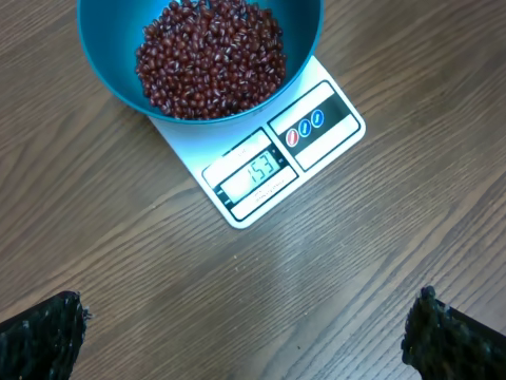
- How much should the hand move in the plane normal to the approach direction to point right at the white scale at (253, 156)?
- 0.2 cm right, 3.3 cm down.
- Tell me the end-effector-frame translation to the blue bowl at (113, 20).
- 10.6 cm left, 7.5 cm up, 22.1 cm forward.
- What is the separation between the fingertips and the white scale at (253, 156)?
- 21.6 cm.
